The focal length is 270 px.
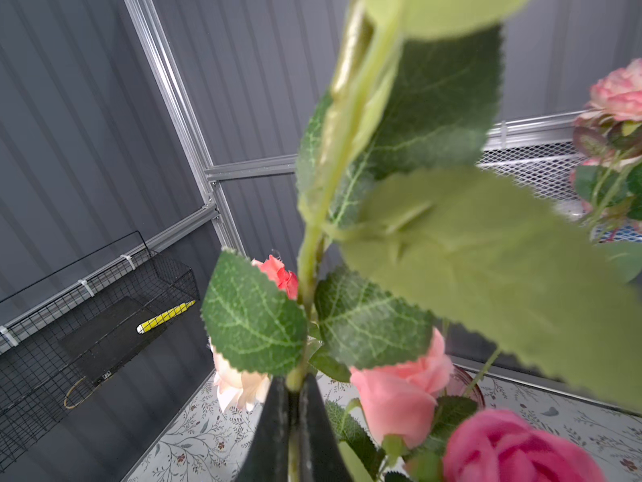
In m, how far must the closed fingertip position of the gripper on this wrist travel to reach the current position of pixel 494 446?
0.075

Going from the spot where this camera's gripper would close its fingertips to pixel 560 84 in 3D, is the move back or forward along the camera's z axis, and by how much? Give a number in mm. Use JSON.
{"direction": "forward", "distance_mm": 277}

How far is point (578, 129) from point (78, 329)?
2.582 ft

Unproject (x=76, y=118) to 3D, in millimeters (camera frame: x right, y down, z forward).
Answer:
(-486, -228, 484)

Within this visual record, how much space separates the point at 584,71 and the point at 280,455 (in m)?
0.503

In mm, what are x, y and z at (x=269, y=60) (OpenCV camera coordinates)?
(-104, -335, 518)

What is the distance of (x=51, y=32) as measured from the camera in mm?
446

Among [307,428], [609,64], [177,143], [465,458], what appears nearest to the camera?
[307,428]

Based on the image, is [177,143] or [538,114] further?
[177,143]

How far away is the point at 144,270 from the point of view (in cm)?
59.9

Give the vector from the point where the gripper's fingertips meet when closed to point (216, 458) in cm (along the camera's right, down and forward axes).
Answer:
(-21.0, 37.5, 45.7)

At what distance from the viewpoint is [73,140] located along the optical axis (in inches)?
19.01

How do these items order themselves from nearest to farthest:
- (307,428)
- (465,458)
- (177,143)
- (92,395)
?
(307,428), (465,458), (92,395), (177,143)

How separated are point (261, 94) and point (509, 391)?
0.748 metres

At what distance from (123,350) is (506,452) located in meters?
0.559

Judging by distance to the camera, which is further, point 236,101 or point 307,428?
point 236,101

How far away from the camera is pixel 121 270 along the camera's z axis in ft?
1.809

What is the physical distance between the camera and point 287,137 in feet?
1.920

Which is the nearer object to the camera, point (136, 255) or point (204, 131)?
point (136, 255)

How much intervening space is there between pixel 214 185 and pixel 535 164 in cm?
69.0

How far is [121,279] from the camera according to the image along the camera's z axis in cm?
55.7

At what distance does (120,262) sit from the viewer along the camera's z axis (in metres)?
0.549

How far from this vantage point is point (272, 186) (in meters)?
0.669

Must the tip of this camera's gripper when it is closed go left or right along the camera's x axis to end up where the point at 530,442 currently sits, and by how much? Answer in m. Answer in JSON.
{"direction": "right", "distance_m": 0.085}

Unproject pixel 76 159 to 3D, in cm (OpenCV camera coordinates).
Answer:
(-48.7, -15.2, 48.7)

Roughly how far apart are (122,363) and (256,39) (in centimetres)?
61.7

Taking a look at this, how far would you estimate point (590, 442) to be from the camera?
481 millimetres
